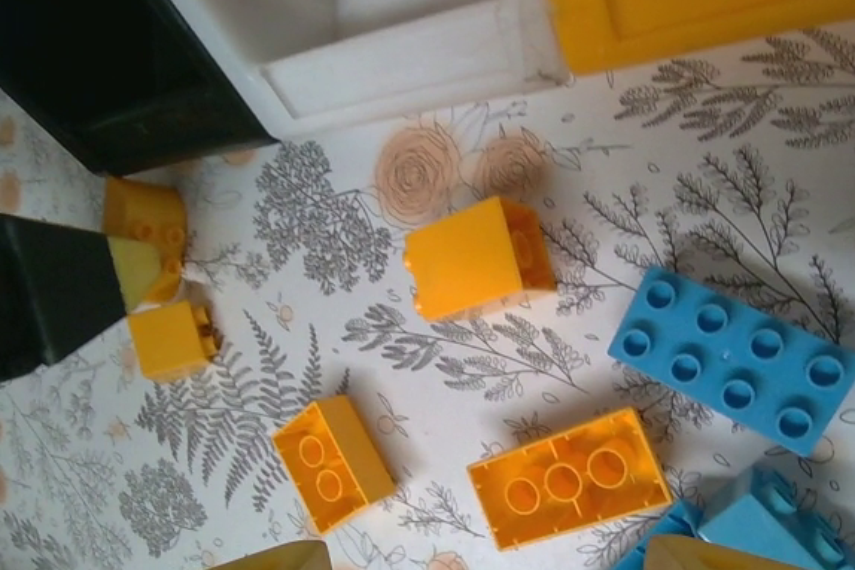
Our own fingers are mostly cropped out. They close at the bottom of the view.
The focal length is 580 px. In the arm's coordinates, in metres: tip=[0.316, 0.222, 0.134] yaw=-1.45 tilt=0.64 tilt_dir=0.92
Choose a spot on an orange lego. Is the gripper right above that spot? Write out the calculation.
Orange lego: at (590, 474)
Going straight down, the gripper lands at: (635, 452)
Offset right in the image ≈ -0.014 m
Offset up in the image ≈ -0.008 m
Image right, in the arm's axes = (cos(yaw), sin(yaw)) = (cos(-1.45), sin(-1.45)) = (0.121, -0.993)
Image up, in the arm's axes = (-sin(yaw), cos(yaw)) = (0.993, 0.121)
Move = offset right · image right + offset up · image up = -0.014 · (0.121, -0.993) + (-0.008) · (0.993, 0.121) = (-0.010, 0.013) m
New position = tip + move = (0.316, 0.222) + (-0.010, 0.013) = (0.306, 0.235) m
Length of the move = √((-0.010)² + 0.013²) = 0.016 m
Lined up (within 0.02 m)? 0.016 < 0.02, so yes
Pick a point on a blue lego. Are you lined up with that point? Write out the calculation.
Blue lego: at (779, 380)
Going straight down, the gripper lands at: (635, 452)
Offset right in the image ≈ 0.041 m
Offset up in the image ≈ 0.023 m
Image right, in the arm's axes = (cos(yaw), sin(yaw)) = (cos(-1.45), sin(-1.45)) = (0.121, -0.993)
Image up, in the arm's axes = (-sin(yaw), cos(yaw)) = (0.993, 0.121)
Move = offset right · image right + offset up · image up = 0.041 · (0.121, -0.993) + 0.023 · (0.993, 0.121) = (0.028, -0.038) m
New position = tip + move = (0.316, 0.222) + (0.028, -0.038) = (0.344, 0.184) m
Length of the move = √(0.028² + (-0.038)²) = 0.047 m
Lined up (within 0.02 m)? 0.047 ≥ 0.02, so no
